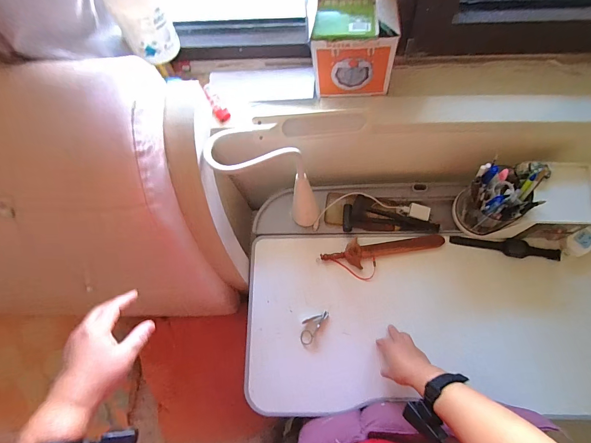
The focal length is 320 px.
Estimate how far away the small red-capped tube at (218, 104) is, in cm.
61.2
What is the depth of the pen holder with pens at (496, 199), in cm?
66.9
